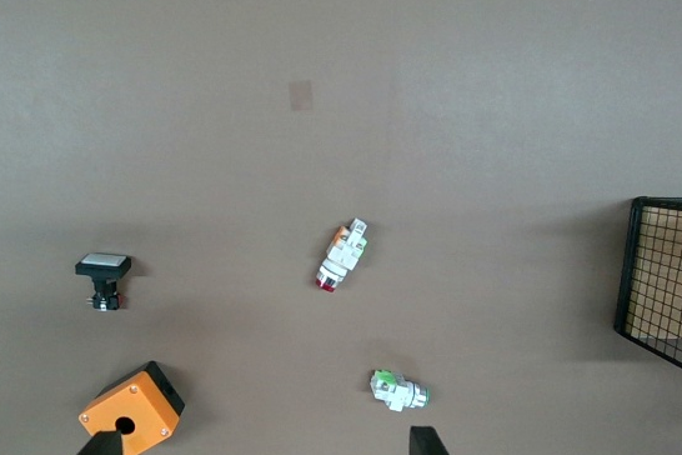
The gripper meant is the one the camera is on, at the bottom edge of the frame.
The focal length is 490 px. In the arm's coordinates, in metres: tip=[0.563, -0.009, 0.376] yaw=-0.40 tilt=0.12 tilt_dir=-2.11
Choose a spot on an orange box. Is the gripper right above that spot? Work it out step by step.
Orange box: pixel (141, 406)
Going straight down, the gripper lands at: (295, 242)
Gap right in the image ≈ -0.165 m
Gap up in the image ≈ -0.161 m
Image right, in the arm's axes = (cos(yaw), sin(yaw)) = (cos(-0.40), sin(-0.40)) = (0.921, -0.389)
Image up, in the arm's axes = (-sin(yaw), cos(yaw)) = (0.389, 0.921)
Move = gap right × image right + gap up × image up = -0.165 × (0.921, -0.389) + (-0.161) × (0.389, 0.921) = (-0.215, -0.084) m
Goal = tip + move = (0.563, -0.009) + (-0.215, -0.084) = (0.348, -0.093) m
Length of the move = √((-0.215)² + (-0.084)²) = 0.231 m
Lined up (within 0.02 m)? 0.231 ≥ 0.02, so no
